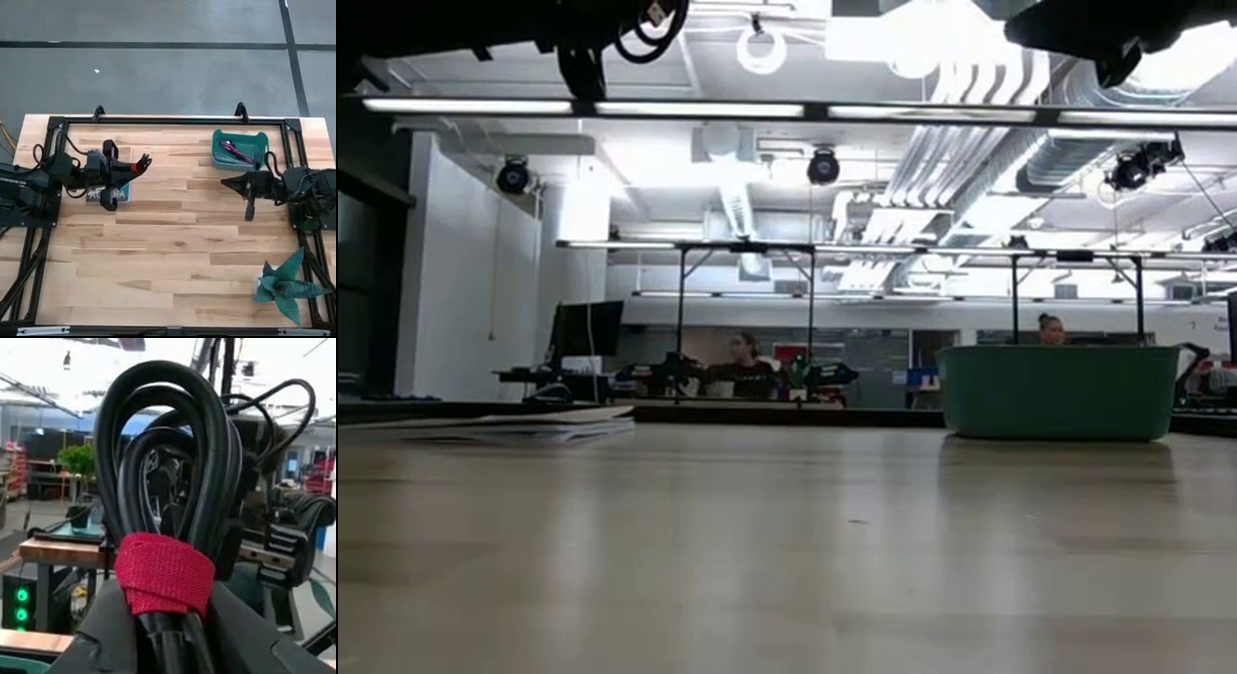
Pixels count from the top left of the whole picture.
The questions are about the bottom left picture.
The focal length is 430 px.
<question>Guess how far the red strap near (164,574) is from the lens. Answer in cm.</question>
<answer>about 9.3 cm</answer>
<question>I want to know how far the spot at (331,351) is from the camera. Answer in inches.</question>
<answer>about 194.5 in</answer>
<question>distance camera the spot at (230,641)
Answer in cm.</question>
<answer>about 7.9 cm</answer>
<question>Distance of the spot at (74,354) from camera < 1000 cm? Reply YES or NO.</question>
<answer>YES</answer>
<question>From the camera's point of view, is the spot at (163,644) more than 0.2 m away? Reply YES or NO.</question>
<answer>NO</answer>
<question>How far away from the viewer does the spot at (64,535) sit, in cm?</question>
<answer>about 182.4 cm</answer>
